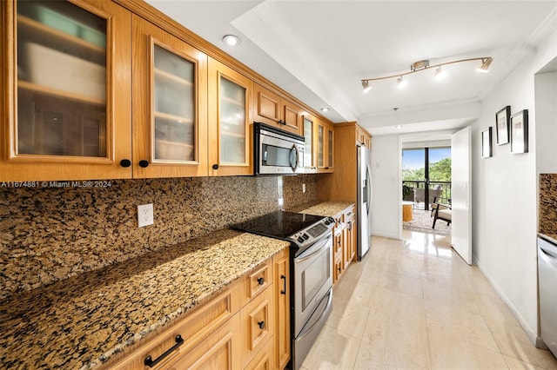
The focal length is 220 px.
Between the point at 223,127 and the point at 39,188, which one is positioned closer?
the point at 39,188

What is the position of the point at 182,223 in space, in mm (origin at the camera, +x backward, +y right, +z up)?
(-1508, -667, -269)

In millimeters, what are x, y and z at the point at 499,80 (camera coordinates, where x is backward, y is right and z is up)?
(-2430, 2476, 1172)

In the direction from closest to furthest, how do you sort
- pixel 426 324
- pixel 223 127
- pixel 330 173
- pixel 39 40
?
pixel 39 40 → pixel 223 127 → pixel 426 324 → pixel 330 173

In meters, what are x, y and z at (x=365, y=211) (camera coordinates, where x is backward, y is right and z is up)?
(-3.54, 1.42, -0.43)

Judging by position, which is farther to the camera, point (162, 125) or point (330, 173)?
point (330, 173)

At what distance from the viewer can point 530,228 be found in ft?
6.15

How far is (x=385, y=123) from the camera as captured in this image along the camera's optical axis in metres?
3.76

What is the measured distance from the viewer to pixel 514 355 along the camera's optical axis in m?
1.68

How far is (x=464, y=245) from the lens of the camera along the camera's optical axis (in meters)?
3.40

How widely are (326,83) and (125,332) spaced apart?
2590 millimetres

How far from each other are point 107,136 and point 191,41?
73 cm

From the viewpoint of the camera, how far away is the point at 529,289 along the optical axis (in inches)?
73.8

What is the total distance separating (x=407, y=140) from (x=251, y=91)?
161 inches

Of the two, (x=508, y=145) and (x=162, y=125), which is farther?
(x=508, y=145)

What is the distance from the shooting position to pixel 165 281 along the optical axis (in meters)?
0.99

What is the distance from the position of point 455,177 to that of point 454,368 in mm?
3154

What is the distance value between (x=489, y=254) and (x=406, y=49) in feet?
8.94

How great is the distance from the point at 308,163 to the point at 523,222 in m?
2.06

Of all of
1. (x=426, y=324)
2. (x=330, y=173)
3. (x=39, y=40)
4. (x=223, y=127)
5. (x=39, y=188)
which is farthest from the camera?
(x=330, y=173)

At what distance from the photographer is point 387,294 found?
2506 mm

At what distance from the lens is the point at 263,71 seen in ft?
5.57

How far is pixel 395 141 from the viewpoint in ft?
14.6
